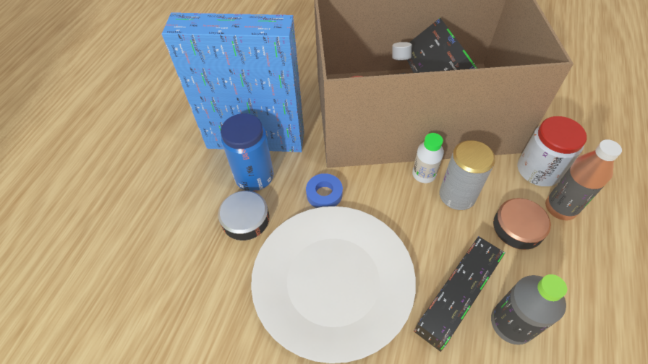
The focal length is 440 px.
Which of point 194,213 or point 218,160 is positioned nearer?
point 194,213

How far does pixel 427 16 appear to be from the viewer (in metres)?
0.87

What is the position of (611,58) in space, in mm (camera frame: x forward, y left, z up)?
(988, -651, 279)

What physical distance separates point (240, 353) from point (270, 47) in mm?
459

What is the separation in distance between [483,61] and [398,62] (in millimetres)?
196

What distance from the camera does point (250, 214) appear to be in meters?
0.74

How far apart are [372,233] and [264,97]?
0.965ft

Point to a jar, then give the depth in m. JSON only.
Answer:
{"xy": [247, 152], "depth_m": 0.709}

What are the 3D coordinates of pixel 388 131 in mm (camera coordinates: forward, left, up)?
(759, -111, 89)

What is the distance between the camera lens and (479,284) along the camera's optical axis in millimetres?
655

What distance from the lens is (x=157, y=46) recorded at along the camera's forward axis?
105.2 centimetres

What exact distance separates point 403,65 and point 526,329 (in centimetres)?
60.6

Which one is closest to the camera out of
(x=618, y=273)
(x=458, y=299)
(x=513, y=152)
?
(x=458, y=299)

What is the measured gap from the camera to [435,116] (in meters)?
0.74

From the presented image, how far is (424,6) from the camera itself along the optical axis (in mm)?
851

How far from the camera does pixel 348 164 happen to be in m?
0.83

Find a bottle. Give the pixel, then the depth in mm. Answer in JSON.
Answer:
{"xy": [428, 158], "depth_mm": 753}

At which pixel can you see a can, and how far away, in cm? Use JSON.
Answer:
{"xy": [466, 174], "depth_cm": 68.6}

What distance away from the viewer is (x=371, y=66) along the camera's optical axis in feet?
3.17

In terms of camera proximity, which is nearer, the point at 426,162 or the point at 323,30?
the point at 426,162

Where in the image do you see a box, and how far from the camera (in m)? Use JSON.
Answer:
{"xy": [458, 294], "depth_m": 0.647}
